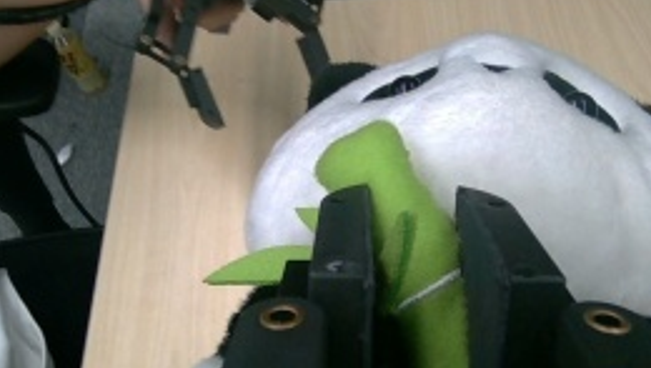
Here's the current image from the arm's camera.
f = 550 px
How far is the surface at (166, 38) to the surface at (201, 189), in m? Answer: 0.164 metres.
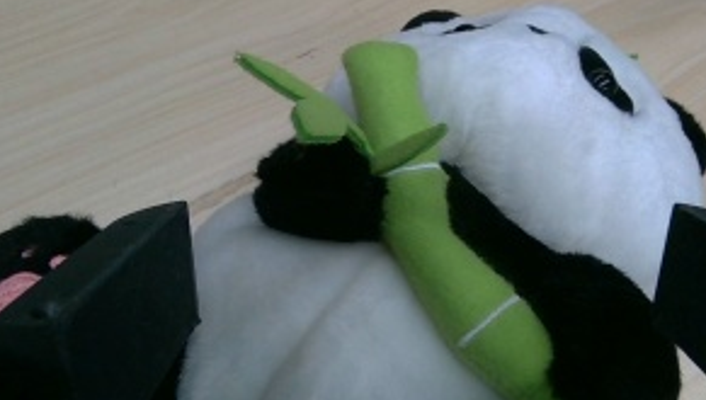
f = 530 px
How far is the surface at (651, 56) to the surface at (641, 393), in m? Answer: 0.269 metres.
